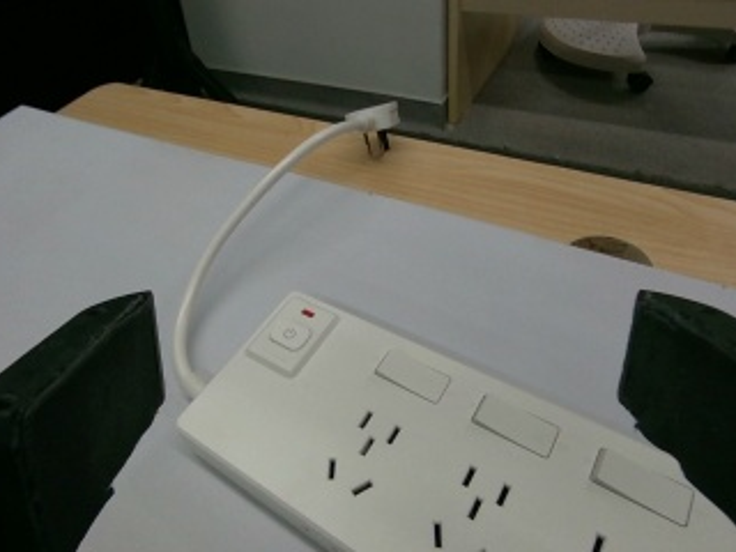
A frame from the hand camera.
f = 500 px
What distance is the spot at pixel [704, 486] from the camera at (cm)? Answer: 7.9
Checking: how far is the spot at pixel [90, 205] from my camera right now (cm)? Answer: 35.7
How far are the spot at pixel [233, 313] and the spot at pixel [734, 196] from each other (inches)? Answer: 50.8
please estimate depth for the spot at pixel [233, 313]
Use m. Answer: 0.274
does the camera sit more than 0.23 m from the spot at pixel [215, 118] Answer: yes
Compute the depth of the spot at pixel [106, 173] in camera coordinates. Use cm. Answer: 38.4
